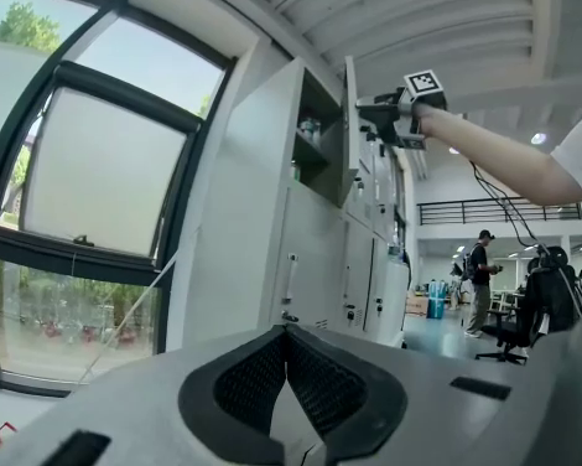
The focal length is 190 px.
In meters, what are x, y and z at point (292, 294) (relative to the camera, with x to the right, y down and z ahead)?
(0.005, 0.138, 0.410)

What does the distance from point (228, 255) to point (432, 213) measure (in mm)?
6819

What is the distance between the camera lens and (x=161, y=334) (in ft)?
2.318

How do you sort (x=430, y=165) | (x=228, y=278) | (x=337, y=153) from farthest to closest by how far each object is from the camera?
1. (x=430, y=165)
2. (x=337, y=153)
3. (x=228, y=278)

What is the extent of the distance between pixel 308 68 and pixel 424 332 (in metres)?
3.849

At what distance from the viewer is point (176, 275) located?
74.7cm

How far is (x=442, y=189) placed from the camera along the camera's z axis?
5.161 metres

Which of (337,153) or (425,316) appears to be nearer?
(337,153)

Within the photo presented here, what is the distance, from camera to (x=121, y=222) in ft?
2.449

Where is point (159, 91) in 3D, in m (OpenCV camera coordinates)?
(-0.749, -0.831, 0.776)

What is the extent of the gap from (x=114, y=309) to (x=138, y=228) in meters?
0.429

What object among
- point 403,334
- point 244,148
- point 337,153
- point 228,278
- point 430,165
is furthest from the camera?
point 430,165

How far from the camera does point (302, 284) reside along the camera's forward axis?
437mm

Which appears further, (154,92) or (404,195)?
(404,195)

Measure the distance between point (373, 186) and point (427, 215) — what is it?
610.3 cm

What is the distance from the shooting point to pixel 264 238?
0.380 meters

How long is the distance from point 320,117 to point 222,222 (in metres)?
0.607

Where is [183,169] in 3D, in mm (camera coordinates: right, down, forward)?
(-549, -332, 848)

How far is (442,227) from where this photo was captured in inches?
198.54

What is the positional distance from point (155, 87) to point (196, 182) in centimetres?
68.1

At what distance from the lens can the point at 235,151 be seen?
58.4 centimetres

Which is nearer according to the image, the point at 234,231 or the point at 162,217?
the point at 234,231

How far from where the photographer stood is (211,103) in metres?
0.937
